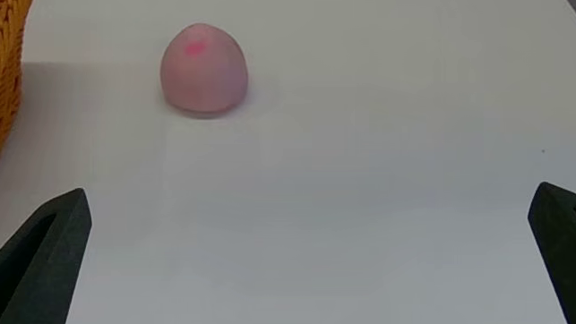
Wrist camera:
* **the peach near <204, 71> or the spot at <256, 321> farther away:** the peach near <204, 71>
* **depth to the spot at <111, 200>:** 13.8 inches
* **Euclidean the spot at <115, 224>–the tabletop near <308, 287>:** 4.8 inches
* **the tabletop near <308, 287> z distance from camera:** 12.0 inches
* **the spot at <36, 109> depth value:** 16.4 inches
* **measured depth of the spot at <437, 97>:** 17.0 inches
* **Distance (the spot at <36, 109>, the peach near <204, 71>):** 5.2 inches
